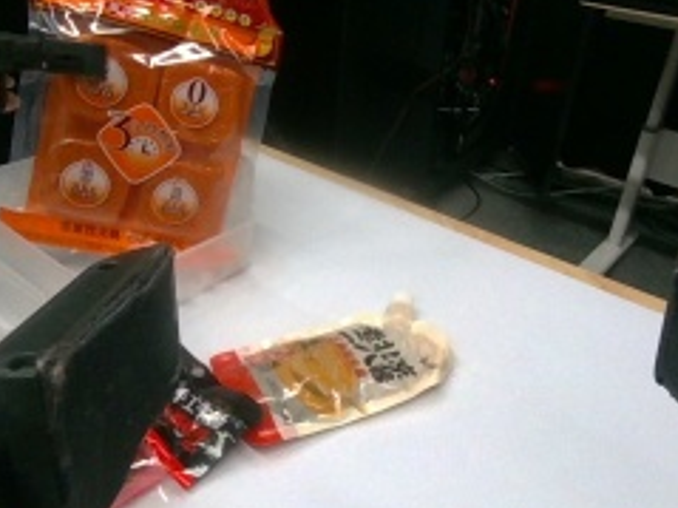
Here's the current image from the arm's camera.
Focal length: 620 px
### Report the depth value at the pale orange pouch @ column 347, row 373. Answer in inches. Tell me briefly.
Around 16.1 in.

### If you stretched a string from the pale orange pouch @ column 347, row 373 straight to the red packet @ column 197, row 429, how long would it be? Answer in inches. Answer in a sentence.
They're about 4.1 in apart.

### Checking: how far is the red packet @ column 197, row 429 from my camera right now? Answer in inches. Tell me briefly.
Estimated at 14.3 in.

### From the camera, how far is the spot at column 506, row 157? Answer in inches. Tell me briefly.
Somewhere near 91.1 in.

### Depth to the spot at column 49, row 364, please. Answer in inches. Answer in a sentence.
The camera is 2.5 in from the spot at column 49, row 364.

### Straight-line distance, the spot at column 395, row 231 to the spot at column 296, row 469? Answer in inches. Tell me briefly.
Close to 11.8 in.

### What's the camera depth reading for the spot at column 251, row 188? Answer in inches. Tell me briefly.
Close to 20.6 in.

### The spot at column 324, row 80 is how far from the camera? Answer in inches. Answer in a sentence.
That's 69.2 in.

